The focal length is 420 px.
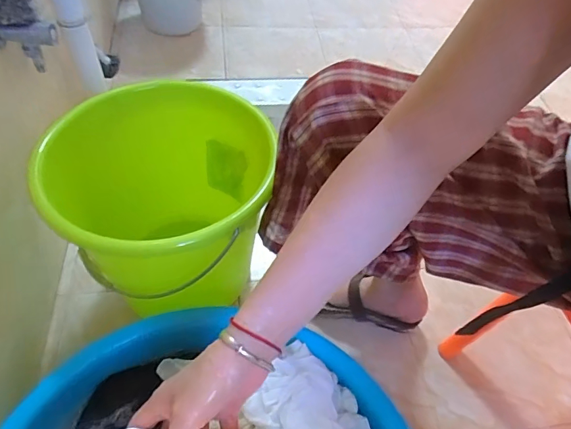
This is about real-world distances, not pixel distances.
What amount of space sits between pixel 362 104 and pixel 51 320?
0.631 metres

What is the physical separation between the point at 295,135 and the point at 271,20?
1.062 meters

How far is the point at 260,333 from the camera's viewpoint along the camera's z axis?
0.337 meters

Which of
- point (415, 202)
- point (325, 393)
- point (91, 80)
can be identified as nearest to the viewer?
point (415, 202)

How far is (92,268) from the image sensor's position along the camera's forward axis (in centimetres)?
59.7

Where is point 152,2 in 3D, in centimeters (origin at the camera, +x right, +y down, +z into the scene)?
(-42.1, -67.4, 133.0)

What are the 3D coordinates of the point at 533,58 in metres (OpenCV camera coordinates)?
(0.151, -0.095, 0.255)

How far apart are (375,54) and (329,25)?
0.212 m

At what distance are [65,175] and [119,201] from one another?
0.355 feet

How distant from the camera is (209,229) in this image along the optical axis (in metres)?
0.485

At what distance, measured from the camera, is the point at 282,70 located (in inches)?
48.88

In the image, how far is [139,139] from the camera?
692 mm

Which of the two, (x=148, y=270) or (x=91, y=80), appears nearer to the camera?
(x=148, y=270)

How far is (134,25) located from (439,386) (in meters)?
1.193

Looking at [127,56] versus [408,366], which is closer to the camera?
[408,366]

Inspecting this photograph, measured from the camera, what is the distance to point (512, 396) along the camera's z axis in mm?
697

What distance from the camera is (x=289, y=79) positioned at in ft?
3.822

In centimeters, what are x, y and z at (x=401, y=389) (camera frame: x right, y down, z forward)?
(18.7, 28.2, 67.3)

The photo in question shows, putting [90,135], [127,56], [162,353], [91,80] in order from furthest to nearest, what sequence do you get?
[127,56] > [91,80] > [90,135] > [162,353]

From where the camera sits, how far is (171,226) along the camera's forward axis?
2.796 ft

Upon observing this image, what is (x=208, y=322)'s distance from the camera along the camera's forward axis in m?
0.568

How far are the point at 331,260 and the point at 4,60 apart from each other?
0.586 m

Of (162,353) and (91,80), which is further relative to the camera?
(91,80)
